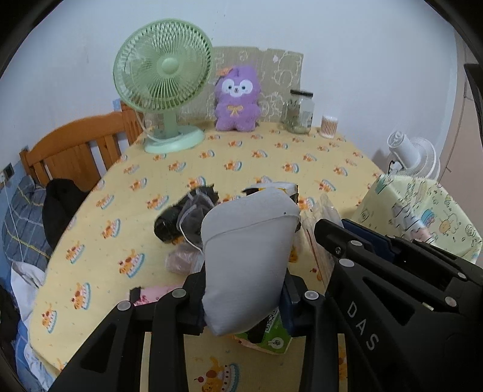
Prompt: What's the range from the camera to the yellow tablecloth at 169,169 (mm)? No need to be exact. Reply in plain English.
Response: Its depth is about 362 mm.

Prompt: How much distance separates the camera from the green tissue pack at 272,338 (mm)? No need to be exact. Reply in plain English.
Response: About 114 mm.

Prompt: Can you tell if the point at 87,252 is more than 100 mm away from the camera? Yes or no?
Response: yes

